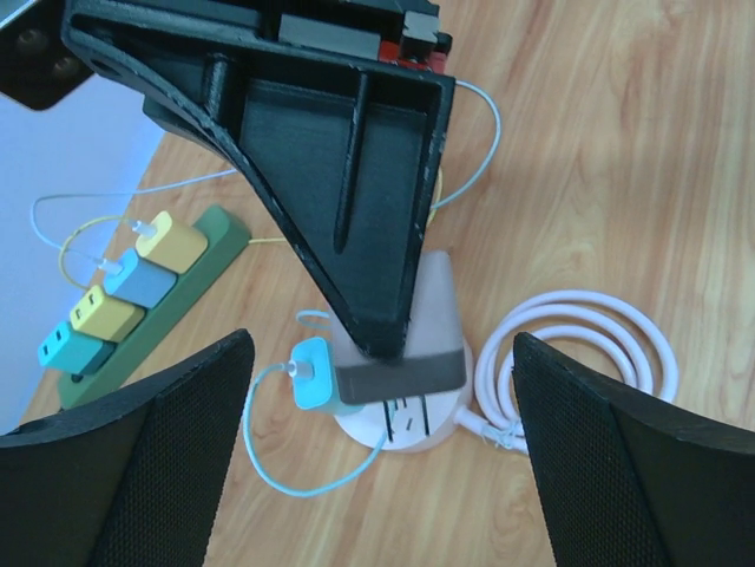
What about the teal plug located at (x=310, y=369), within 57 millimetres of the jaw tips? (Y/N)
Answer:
N
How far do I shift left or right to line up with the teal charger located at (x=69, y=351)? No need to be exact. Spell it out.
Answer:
two hundred eighty-one millimetres left
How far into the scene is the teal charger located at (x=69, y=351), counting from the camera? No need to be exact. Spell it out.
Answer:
four hundred four millimetres
